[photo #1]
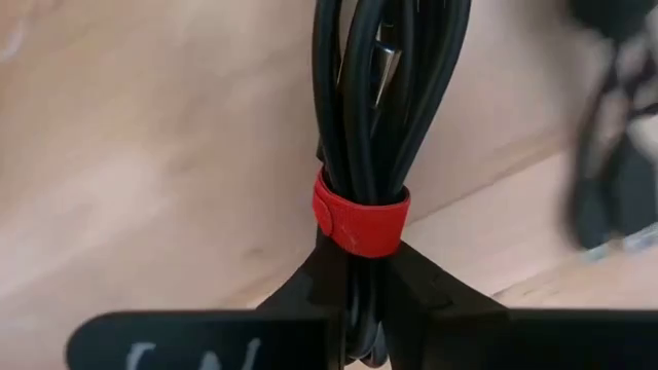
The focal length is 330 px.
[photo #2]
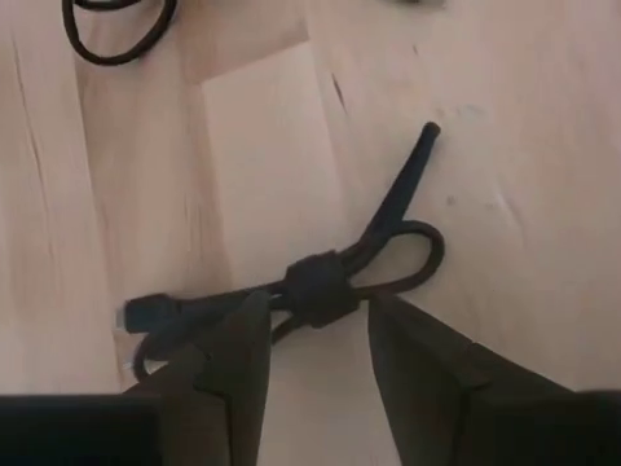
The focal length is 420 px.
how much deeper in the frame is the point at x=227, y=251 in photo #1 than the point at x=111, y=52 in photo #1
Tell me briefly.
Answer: 2.9 centimetres more distance.
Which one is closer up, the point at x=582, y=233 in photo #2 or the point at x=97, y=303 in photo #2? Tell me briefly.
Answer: Pretty sure it's the point at x=582, y=233 in photo #2.
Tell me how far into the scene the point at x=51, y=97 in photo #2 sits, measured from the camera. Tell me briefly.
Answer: It's about 16.2 centimetres away.
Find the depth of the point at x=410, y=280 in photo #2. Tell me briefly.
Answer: Around 11.7 centimetres.
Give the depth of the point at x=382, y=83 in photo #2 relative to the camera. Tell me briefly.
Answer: It's about 12.5 centimetres away.
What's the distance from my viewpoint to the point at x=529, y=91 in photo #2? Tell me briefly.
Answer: Its depth is about 11.4 centimetres.
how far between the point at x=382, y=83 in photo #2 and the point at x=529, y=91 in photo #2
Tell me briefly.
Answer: I'd say 3.9 centimetres.
